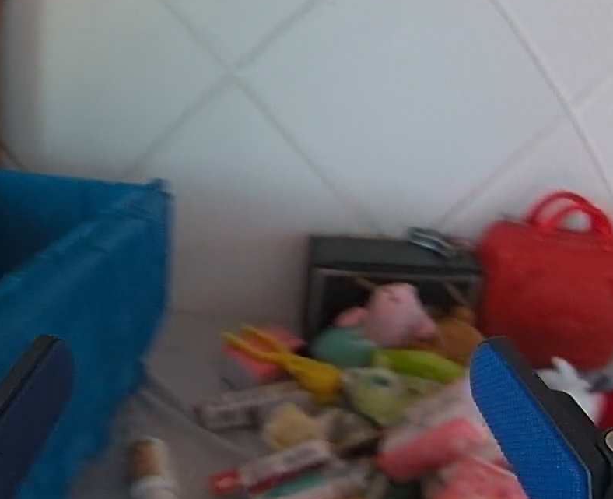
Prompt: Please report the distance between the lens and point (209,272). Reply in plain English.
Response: I'd estimate 843 millimeters.

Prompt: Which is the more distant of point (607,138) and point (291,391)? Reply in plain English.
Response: I think point (607,138).

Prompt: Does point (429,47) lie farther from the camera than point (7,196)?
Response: Yes.

